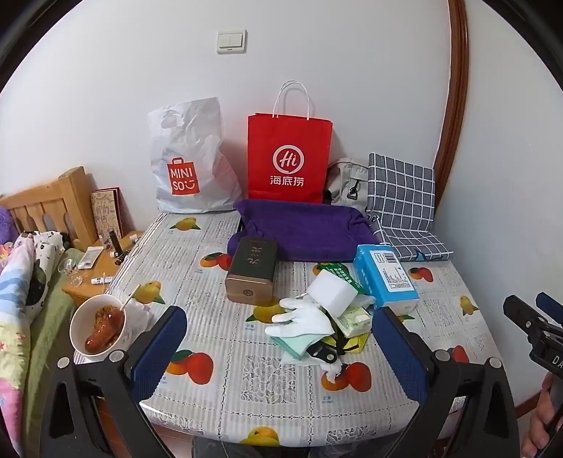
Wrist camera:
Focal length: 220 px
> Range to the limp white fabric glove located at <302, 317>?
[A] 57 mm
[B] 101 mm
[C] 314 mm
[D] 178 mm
[C] 314 mm
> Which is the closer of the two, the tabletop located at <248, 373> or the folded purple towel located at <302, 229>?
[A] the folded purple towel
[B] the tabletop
[B] the tabletop
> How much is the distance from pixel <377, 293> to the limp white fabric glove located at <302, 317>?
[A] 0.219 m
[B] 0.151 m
[B] 0.151 m
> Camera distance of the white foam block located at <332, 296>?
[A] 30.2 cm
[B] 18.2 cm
[A] 30.2 cm
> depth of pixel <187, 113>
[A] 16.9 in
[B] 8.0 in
[A] 16.9 in
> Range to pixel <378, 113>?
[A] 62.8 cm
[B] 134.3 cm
[A] 62.8 cm
